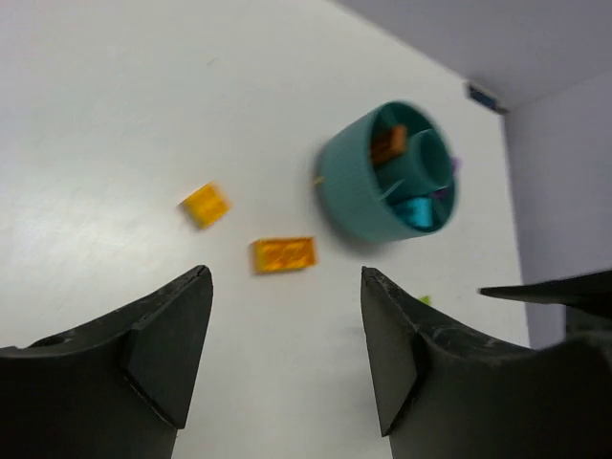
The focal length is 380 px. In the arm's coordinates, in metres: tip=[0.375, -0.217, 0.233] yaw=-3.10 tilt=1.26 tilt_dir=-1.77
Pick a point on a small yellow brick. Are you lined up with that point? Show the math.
Small yellow brick: at (207, 205)
Spot straight below the gripper: (146, 312)
Offset right in the image ≈ 0.036 m
Offset up in the image ≈ 0.098 m
Image right, in the arm's axes = (cos(yaw), sin(yaw)) = (cos(-3.10), sin(-3.10)) = (-0.999, -0.042)
Image up, in the arm's axes = (-sin(yaw), cos(yaw)) = (0.042, -0.999)
Move = offset right × image right + offset up × image up = 0.036 × (-0.999, -0.042) + 0.098 × (0.042, -0.999) = (-0.032, -0.099) m
Goal = tip + move = (0.375, -0.217) + (-0.032, -0.099) = (0.343, -0.316) m
Distance to move = √((-0.032)² + (-0.099)²) = 0.104 m
Lined up (within 0.02 m)? 0.104 ≥ 0.02, so no
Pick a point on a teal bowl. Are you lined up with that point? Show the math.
Teal bowl: at (351, 195)
Spot straight below the gripper: (146, 312)
Offset right in the image ≈ 0.168 m
Offset up in the image ≈ 0.122 m
Image right, in the arm's axes = (cos(yaw), sin(yaw)) = (cos(-3.10), sin(-3.10)) = (-0.999, -0.042)
Image up, in the arm's axes = (-sin(yaw), cos(yaw)) = (0.042, -0.999)
Move = offset right × image right + offset up × image up = 0.168 × (-0.999, -0.042) + 0.122 × (0.042, -0.999) = (-0.163, -0.129) m
Goal = tip + move = (0.375, -0.217) + (-0.163, -0.129) = (0.212, -0.346) m
Distance to move = √((-0.163)² + (-0.129)²) = 0.208 m
Lined up (within 0.02 m)? 0.208 ≥ 0.02, so no
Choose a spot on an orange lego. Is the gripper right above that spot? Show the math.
Orange lego: at (290, 253)
Spot straight below the gripper: (146, 312)
Offset right in the image ≈ 0.130 m
Offset up in the image ≈ 0.066 m
Image right, in the arm's axes = (cos(yaw), sin(yaw)) = (cos(-3.10), sin(-3.10)) = (-0.999, -0.042)
Image up, in the arm's axes = (-sin(yaw), cos(yaw)) = (0.042, -0.999)
Move = offset right × image right + offset up × image up = 0.130 × (-0.999, -0.042) + 0.066 × (0.042, -0.999) = (-0.127, -0.071) m
Goal = tip + move = (0.375, -0.217) + (-0.127, -0.071) = (0.248, -0.288) m
Distance to move = √((-0.127)² + (-0.071)²) = 0.145 m
Lined up (within 0.02 m)? 0.145 ≥ 0.02, so no
